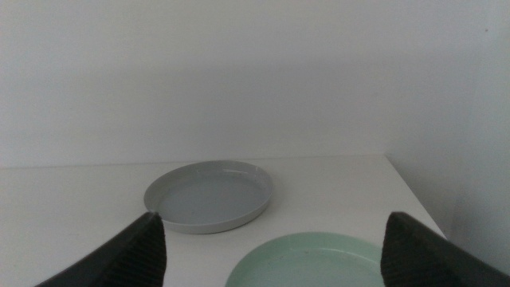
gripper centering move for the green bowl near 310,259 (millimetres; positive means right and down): [55, 182]
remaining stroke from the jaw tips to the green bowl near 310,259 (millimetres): 229
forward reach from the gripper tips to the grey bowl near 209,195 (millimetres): 381
